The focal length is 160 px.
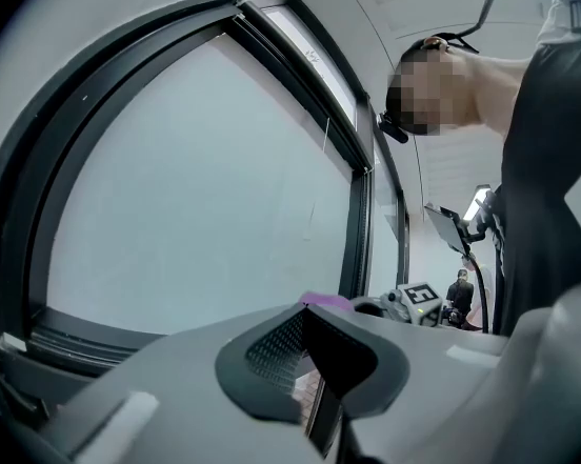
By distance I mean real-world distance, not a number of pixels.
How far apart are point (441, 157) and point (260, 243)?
2429 millimetres

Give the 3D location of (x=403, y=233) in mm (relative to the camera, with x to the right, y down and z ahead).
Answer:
(1858, 23, 2240)

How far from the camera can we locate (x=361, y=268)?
0.629 m

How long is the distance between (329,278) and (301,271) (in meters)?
0.175

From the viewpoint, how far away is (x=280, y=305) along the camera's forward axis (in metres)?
0.406

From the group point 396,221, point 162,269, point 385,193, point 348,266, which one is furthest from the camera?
point 396,221

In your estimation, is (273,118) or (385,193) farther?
(385,193)

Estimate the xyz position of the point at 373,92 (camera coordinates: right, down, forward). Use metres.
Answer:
(0.670, -1.197, 0.967)

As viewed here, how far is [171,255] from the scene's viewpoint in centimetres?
23.7

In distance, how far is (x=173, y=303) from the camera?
0.232 meters

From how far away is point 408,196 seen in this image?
2330 mm

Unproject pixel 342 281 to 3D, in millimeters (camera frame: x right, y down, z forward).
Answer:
(223, 217, 648)

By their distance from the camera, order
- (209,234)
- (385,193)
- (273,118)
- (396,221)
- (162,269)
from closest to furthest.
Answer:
(162,269), (209,234), (273,118), (385,193), (396,221)

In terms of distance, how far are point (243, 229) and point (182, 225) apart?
0.405 ft

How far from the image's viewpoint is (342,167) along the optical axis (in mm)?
688

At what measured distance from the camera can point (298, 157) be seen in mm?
468

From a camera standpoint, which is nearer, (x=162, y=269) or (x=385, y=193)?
(x=162, y=269)

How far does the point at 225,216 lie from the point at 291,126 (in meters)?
0.349

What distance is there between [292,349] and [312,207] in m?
0.460

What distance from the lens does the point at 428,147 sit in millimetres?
1346

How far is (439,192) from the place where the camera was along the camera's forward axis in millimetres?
1994

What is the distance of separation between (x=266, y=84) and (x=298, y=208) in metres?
0.392

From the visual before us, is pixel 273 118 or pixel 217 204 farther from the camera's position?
pixel 273 118
